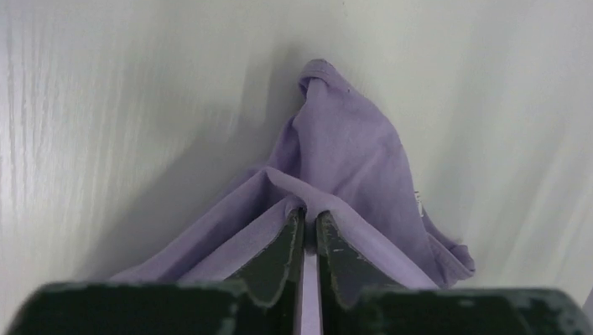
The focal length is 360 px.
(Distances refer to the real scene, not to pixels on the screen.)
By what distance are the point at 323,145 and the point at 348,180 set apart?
3.1 centimetres

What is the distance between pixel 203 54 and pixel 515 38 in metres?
0.235

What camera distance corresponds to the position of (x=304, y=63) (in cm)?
20.1

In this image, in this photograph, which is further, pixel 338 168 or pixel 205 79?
pixel 338 168

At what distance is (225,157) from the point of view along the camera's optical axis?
0.200 m

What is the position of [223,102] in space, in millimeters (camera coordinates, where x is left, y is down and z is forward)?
(37, -33, 189)

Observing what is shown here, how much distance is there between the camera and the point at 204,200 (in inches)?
8.01

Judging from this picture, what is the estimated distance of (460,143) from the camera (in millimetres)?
283

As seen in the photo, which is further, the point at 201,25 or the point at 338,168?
the point at 338,168

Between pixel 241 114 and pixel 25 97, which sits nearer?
pixel 25 97

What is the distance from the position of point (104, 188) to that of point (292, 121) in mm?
100

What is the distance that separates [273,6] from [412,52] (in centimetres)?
9.8

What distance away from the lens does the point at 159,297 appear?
0.110 feet

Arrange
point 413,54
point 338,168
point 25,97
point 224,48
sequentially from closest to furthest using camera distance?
1. point 25,97
2. point 224,48
3. point 338,168
4. point 413,54

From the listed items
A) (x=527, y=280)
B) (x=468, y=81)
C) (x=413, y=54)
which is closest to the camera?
(x=413, y=54)

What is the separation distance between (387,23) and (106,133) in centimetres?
16.4

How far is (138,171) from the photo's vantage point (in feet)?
0.600

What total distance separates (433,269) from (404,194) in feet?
0.274

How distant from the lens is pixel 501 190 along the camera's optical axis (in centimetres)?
33.3

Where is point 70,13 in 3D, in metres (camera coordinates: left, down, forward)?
(0.090, -0.062, 0.150)

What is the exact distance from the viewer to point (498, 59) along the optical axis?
26.9cm

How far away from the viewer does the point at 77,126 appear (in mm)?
165

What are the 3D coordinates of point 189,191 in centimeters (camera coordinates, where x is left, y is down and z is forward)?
(5.7, 1.3, 19.8)
